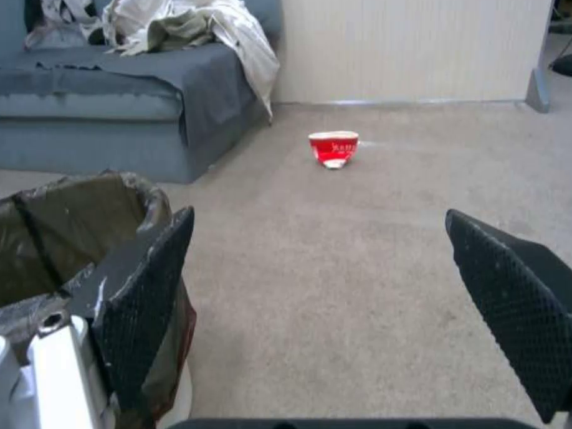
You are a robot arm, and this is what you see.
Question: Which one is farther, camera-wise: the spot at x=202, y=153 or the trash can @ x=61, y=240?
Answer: spot at x=202, y=153

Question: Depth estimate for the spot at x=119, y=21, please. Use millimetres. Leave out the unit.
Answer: 1271

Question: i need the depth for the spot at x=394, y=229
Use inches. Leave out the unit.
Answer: 28.1

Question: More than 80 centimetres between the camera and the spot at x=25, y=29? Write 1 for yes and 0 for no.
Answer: 1

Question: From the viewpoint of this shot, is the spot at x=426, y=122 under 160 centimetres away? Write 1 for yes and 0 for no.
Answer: 1

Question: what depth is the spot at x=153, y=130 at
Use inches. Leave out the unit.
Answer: 37.2

